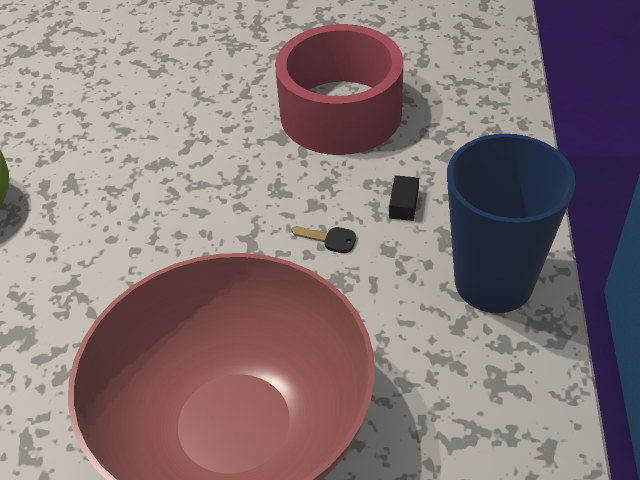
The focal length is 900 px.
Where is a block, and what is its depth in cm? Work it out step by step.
Location: (404, 198)
Edges: (400, 219), (407, 176)
Apparent span = sqrt((407 - 400)^2 + (219 - 176)^2) = 44 px
True span: about 3.1 cm
Distance = focal length * true span / apparent span = 900 * 3.1 / 44 = 63.4 cm
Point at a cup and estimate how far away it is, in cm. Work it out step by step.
Location: (506, 189)
Edges: (511, 134), (511, 311)
Apparent span = 311 - 134 = 177 px
True span: about 10.8 cm
Distance = focal length * true span / apparent span = 900 * 10.8 / 177 = 54.9 cm
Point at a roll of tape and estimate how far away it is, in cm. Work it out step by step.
Location: (340, 64)
Edges: (277, 89), (402, 89)
Apparent span = 402 - 277 = 125 px
True span: about 8.9 cm
Distance = focal length * true span / apparent span = 900 * 8.9 / 125 = 64.1 cm
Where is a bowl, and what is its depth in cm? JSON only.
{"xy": [222, 374], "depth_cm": 52.5}
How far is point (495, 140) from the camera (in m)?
0.519
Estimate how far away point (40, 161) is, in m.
0.660
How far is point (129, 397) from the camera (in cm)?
50.0
